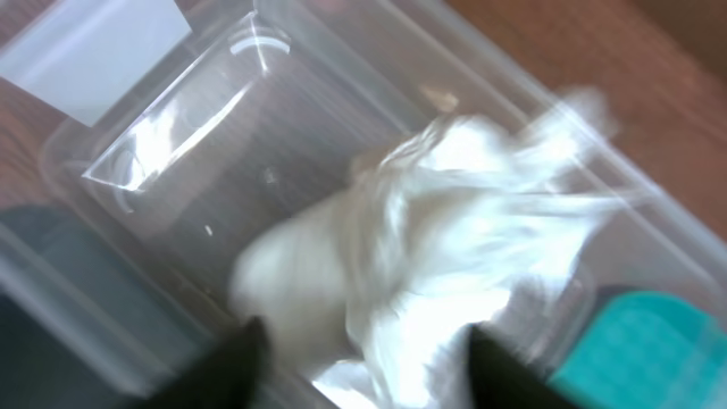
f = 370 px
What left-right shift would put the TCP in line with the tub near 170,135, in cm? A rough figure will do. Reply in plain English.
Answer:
To be in line with the tub near 170,135, the fingertips should slide 12 cm to the left.
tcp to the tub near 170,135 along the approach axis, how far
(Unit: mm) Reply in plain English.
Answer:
The tub near 170,135 lies ahead of the gripper tips, along the gripper axis, by 158 mm.
